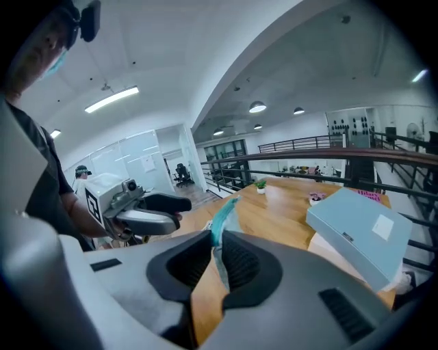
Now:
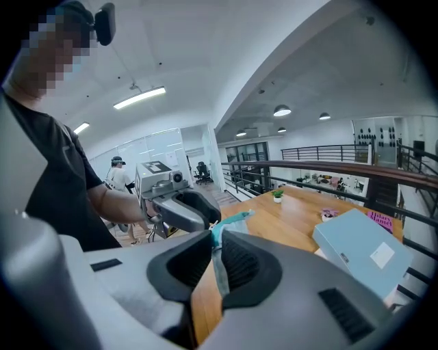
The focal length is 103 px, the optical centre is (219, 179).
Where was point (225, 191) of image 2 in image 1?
[207, 190]
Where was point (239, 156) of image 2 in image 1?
[218, 155]
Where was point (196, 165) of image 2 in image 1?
[175, 168]
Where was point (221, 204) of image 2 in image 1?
[204, 204]
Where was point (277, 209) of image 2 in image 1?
[262, 200]
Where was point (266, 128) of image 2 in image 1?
[243, 125]
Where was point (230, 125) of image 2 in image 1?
[207, 124]
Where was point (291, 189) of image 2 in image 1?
[273, 179]
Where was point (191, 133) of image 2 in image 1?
[168, 135]
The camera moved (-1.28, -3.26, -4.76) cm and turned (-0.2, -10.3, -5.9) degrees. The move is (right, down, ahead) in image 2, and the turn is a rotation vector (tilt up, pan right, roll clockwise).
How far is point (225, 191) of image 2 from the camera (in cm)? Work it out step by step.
Same point in image 1: (207, 190)
Lens distortion: small
Corrected for the turn = (207, 190) rotated by (0.2, 10.3, 5.9) degrees = (225, 189)
Disparity in y = 189 − 191 = -2 px, too small to triangulate
Depth by eye ≈ 356.7 cm
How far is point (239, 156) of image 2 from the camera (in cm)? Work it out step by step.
Same point in image 1: (218, 155)
Lens distortion: small
Corrected for the turn = (218, 155) rotated by (0.2, 10.3, 5.9) degrees = (239, 155)
Disparity in y = 155 − 156 = -1 px, too small to triangulate
Depth by eye ≈ 605.1 cm
